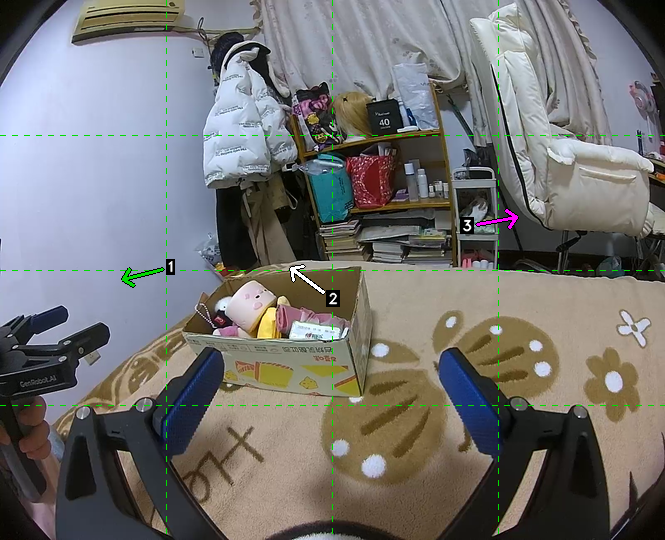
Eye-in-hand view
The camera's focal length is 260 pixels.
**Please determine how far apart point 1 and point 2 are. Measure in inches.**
37.5 inches

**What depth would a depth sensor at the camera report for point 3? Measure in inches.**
42.2 inches

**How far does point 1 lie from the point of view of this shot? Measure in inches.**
38.0 inches

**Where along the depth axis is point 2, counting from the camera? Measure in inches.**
28.7 inches

